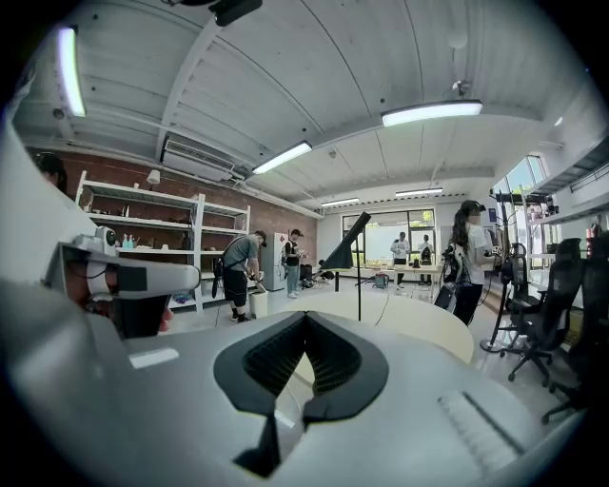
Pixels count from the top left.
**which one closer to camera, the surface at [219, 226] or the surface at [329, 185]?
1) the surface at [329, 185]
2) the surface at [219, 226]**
2)

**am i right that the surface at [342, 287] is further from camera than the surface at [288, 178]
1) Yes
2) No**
1)

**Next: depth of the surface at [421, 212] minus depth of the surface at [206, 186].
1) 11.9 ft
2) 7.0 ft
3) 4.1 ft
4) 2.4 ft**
3)

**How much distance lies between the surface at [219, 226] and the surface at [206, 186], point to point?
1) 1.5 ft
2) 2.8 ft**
2)

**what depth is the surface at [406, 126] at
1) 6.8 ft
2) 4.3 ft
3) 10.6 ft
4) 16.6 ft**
2)

